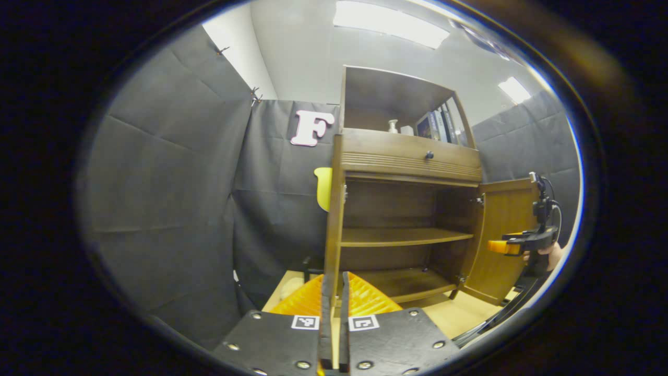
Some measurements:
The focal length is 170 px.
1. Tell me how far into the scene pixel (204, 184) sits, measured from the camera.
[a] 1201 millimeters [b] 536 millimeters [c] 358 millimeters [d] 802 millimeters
c
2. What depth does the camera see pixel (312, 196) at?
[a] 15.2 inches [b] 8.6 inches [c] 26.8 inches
a
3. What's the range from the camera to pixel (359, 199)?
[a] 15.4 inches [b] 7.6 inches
a
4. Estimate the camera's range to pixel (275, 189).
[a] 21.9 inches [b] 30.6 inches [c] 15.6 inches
c
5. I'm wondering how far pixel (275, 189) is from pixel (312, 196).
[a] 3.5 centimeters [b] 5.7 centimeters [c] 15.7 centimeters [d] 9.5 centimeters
d
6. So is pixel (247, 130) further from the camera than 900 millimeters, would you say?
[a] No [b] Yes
a
